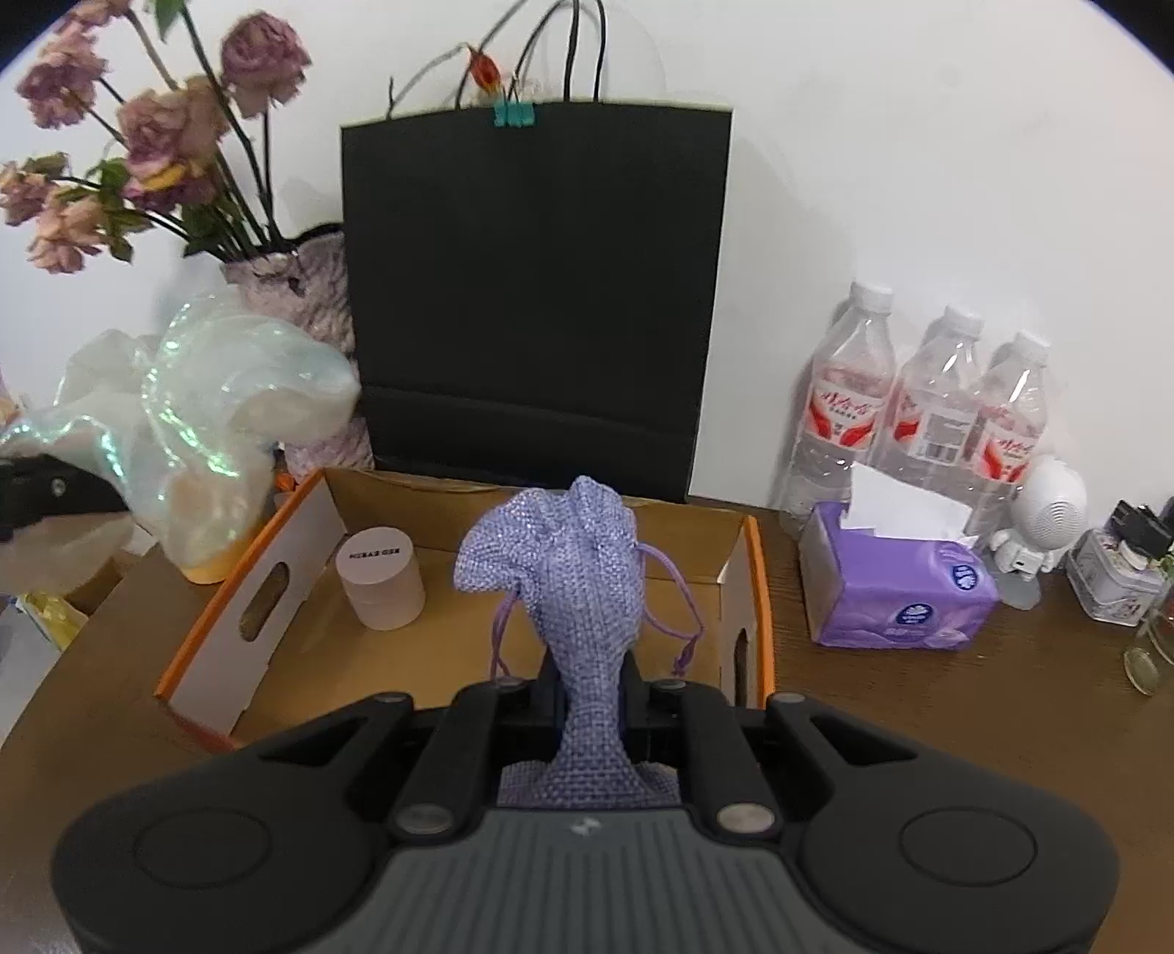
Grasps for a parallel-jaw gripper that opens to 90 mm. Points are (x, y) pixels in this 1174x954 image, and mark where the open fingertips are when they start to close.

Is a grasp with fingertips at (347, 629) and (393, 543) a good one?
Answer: Yes

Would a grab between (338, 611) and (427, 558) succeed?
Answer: Yes

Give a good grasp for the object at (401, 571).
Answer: [[335, 602], [432, 568]]

